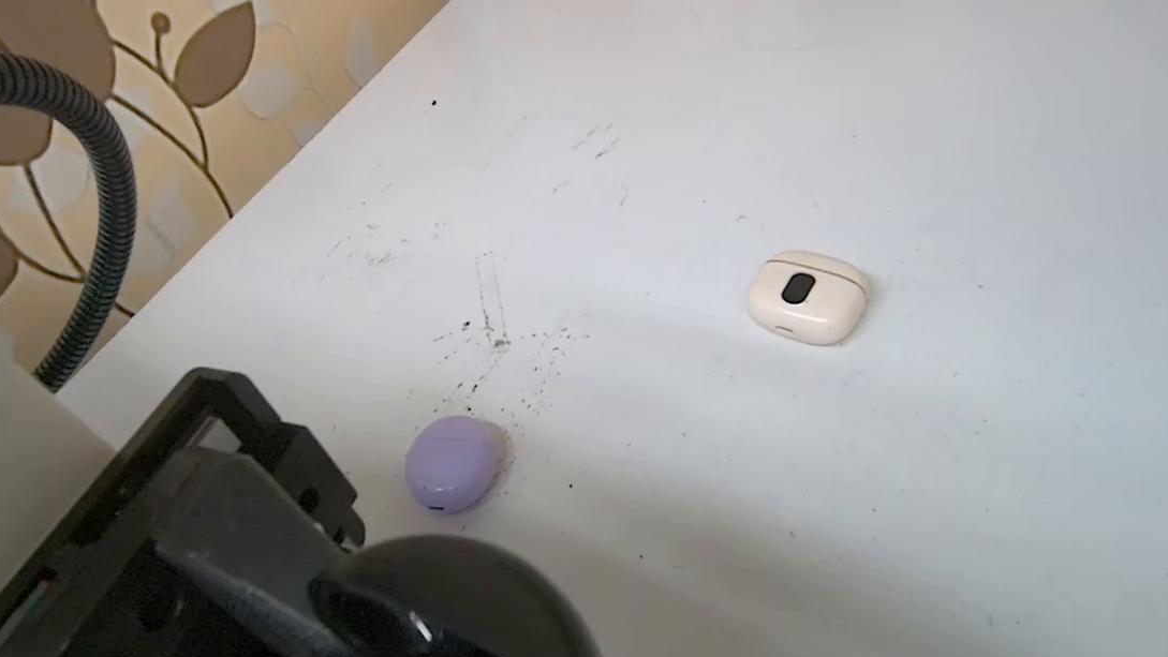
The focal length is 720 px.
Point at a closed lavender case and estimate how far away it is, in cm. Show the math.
Position in the image: (454, 460)
Edge pixels: (407, 455), (505, 472)
Span in pixels = √((505 − 407)² + (472 − 455)²) = 99 px
Real span ≈ 5.2 cm
Depth = focal length × real span / span in pixels = 720 × 5.2 / 99 = 37.8 cm
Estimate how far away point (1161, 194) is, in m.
0.348
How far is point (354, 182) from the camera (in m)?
0.614
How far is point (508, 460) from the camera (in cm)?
38.0
